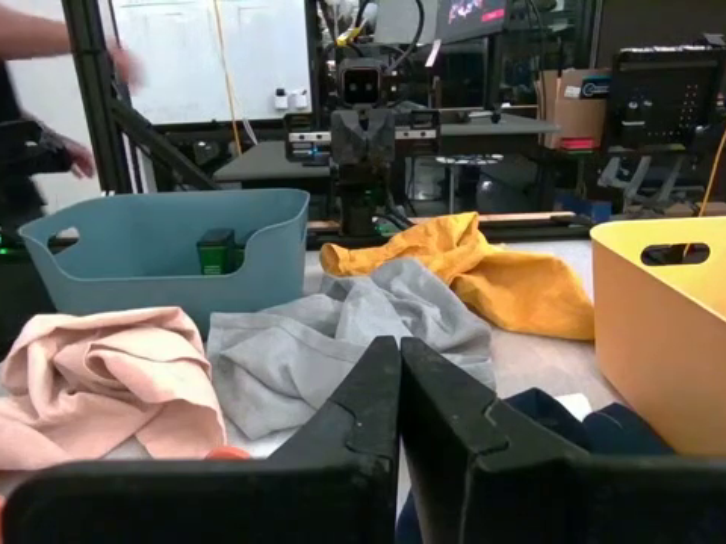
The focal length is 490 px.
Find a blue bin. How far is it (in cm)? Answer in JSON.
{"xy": [129, 266], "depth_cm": 61.2}
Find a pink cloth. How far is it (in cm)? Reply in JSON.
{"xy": [106, 370], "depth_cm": 35.1}
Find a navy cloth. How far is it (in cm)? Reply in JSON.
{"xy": [613, 432], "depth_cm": 32.4}
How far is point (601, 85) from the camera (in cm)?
235.0
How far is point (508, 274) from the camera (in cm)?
50.9
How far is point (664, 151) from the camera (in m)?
2.375
